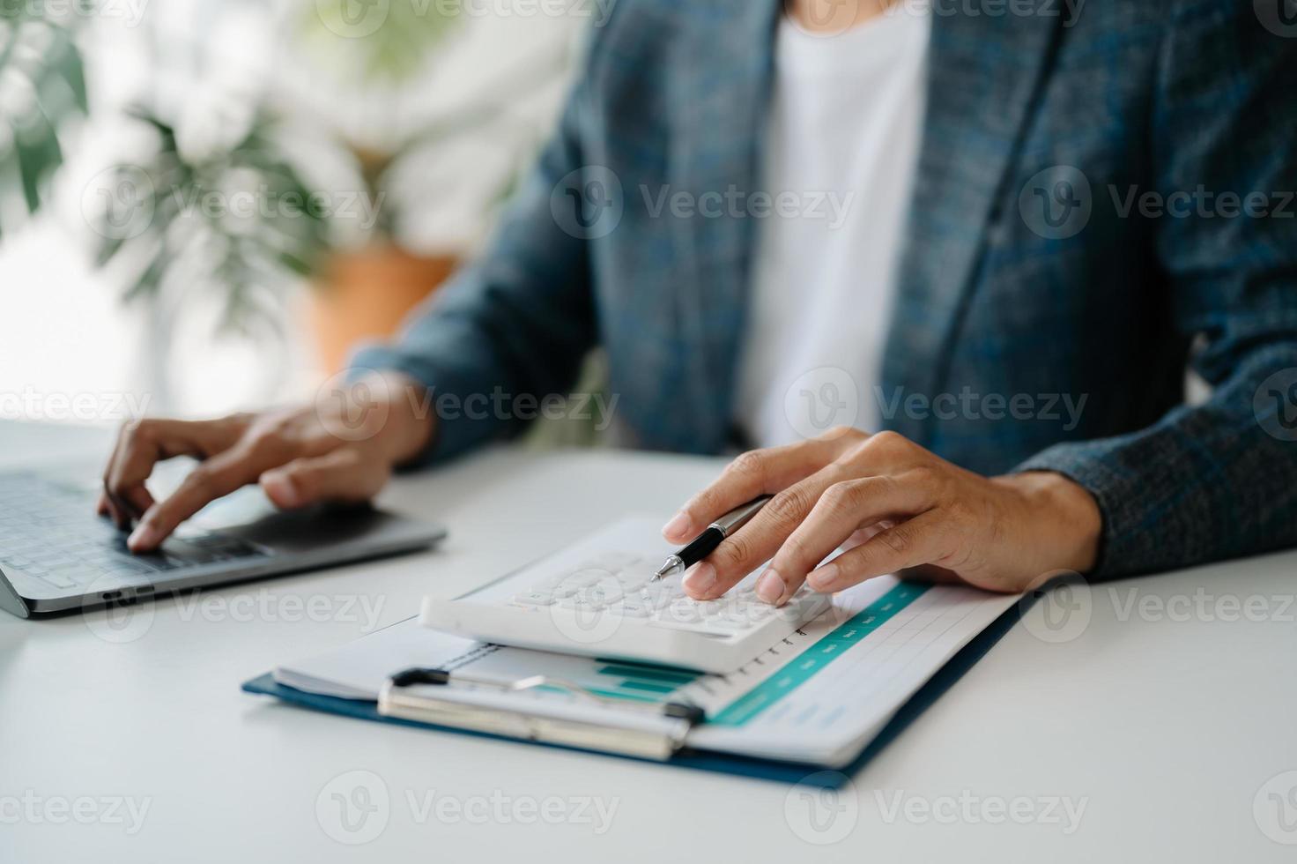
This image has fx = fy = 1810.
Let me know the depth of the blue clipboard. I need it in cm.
66.7
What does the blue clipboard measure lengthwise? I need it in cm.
30.6
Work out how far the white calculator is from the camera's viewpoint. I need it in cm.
76.4
